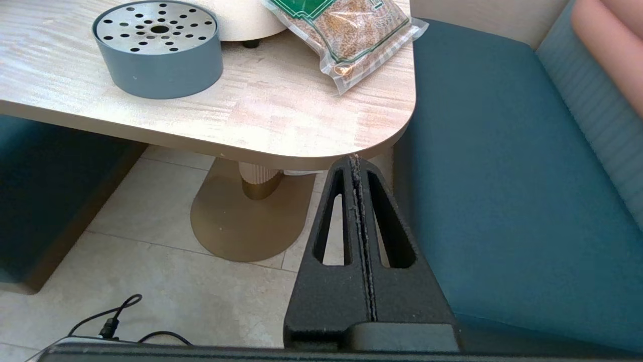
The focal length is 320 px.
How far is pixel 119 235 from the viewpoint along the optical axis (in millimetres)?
951

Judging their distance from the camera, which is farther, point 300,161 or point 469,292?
point 469,292

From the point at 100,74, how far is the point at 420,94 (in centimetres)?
77.5

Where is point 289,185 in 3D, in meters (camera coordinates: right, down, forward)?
(-0.127, 0.005, 1.145)

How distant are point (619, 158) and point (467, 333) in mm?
635

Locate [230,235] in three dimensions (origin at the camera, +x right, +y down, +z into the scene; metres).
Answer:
(-0.296, 0.160, 1.001)

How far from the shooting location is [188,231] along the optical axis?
3.263 ft

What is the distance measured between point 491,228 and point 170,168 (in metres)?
1.019

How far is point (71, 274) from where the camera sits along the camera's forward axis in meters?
0.874

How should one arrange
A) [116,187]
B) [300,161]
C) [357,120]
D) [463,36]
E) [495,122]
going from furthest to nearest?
[463,36], [116,187], [495,122], [357,120], [300,161]

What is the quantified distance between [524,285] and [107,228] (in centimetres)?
109.7

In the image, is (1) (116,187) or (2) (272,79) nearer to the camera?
(2) (272,79)

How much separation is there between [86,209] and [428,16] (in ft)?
4.370

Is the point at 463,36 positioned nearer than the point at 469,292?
No

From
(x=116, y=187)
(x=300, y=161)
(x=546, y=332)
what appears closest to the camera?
(x=300, y=161)

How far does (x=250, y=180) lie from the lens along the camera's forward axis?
103.6cm

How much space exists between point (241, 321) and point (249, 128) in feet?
2.316

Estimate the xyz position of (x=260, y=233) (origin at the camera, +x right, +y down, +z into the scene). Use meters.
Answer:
(-0.203, 0.156, 1.017)

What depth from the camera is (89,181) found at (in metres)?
0.893

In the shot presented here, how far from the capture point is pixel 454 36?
1168mm

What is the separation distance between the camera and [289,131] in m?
0.324

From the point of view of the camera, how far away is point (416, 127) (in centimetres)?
84.3

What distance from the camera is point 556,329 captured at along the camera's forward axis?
21.55 inches
